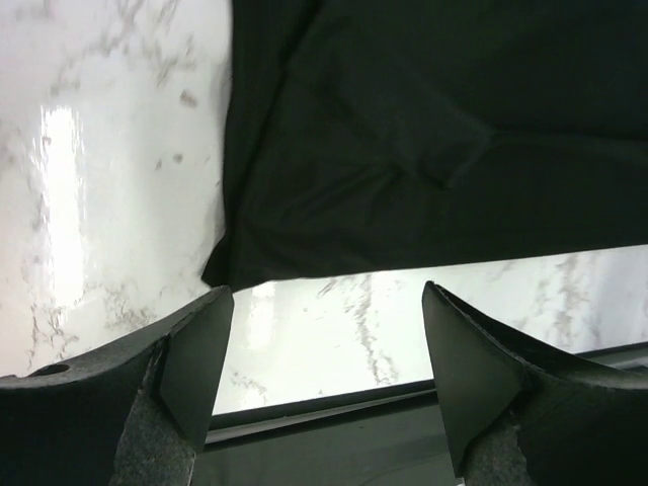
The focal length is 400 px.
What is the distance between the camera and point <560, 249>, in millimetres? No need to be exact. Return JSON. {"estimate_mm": 402}
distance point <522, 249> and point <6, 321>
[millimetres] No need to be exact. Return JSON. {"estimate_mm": 400}
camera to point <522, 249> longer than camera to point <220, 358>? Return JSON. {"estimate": true}
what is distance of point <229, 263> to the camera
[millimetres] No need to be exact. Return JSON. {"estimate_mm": 258}
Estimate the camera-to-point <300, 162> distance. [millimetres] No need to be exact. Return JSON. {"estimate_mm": 261}
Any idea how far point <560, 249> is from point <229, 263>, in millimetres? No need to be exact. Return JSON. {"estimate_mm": 334}
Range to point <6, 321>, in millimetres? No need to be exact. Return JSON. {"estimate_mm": 219}
